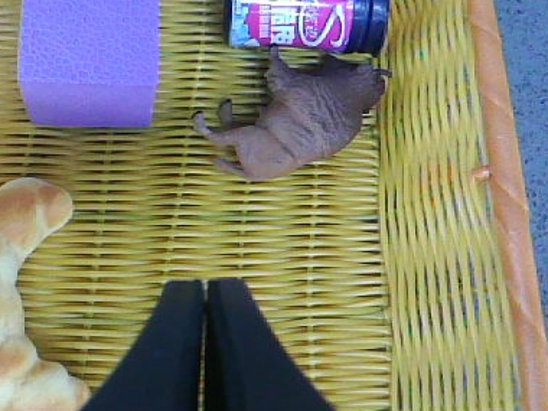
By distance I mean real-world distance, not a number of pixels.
Between the spot at pixel [2, 45] and the spot at pixel [31, 309], what's the distance? Tell me briefly.
I get 13.9 centimetres.
Quick one: depth of the spot at pixel [516, 195]? Tell me briefly.
30.7 centimetres, roughly.
Quick one: depth of the spot at pixel [75, 273]? Tell me briefly.
About 32.9 centimetres.
Along the optical axis, what's the offset from the spot at pixel [240, 388] to the spot at pixel [2, 45]? Tell me briefly.
My estimate is 27.4 centimetres.
The spot at pixel [482, 254] closer than 70 centimetres to the lens? (yes/no)
yes
What distance is the spot at pixel [379, 302] from the camera at? Tell me briefly.
34.5 centimetres from the camera.
Estimate how far the spot at pixel [240, 388] lies from the spot at pixel [516, 195] in the physical scene. Tell me briefly.
The distance is about 24.9 centimetres.
What depth does the camera see the spot at pixel [31, 309] at? Tell me briefly.
32.1 centimetres from the camera.
